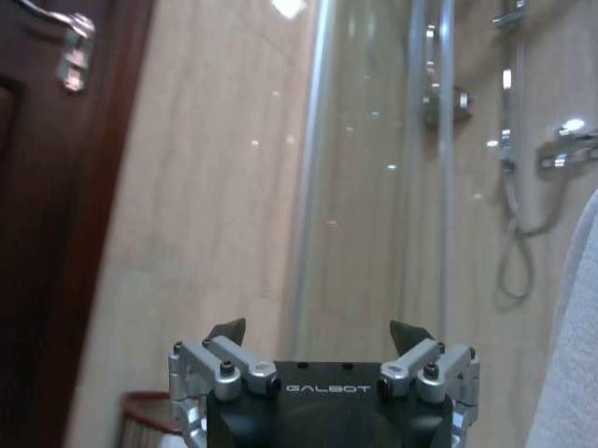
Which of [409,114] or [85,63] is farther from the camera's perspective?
[409,114]

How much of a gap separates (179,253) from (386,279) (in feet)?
2.808

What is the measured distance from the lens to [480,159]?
1.402 m

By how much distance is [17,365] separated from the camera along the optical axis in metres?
0.588

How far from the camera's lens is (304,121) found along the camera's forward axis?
1.041 meters

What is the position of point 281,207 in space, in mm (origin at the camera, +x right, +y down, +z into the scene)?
(-71, -49, 971)

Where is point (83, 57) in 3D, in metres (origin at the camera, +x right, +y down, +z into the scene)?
(-0.497, -0.289, 0.678)

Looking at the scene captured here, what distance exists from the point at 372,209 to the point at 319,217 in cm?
31.7

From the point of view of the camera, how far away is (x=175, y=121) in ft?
2.504

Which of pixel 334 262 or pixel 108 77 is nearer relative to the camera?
pixel 108 77

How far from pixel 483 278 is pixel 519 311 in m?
0.159

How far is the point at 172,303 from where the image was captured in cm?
73.5

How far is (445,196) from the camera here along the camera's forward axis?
57.82 inches

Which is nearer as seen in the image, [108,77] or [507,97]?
[108,77]

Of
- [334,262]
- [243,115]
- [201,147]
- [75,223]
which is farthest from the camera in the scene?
[334,262]

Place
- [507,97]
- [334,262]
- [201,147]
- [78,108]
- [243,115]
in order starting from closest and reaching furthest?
[78,108], [201,147], [243,115], [334,262], [507,97]

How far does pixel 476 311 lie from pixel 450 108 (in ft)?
2.462

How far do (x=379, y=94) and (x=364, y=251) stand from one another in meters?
0.549

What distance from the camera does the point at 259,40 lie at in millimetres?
950

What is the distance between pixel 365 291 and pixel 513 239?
2.105 feet

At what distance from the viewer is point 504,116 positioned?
1.359 m

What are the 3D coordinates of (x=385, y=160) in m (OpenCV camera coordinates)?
(0.361, -0.227, 1.343)

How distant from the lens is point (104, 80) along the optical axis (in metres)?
0.649
